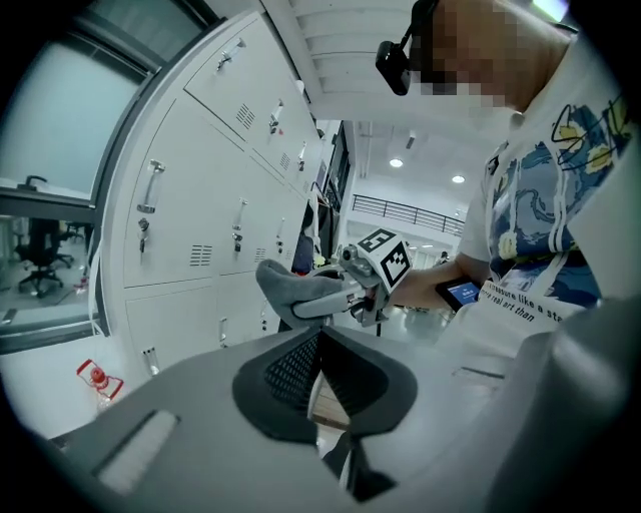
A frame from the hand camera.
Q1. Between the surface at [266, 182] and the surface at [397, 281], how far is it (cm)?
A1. Somewhere around 57cm.

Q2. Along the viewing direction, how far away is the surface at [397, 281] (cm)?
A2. Depth: 21cm.

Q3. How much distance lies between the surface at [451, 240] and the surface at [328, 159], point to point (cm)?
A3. My estimate is 582cm.

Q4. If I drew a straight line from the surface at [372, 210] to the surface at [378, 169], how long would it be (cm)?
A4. 172cm

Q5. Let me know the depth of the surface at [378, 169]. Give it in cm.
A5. The surface at [378, 169] sits about 541cm away.

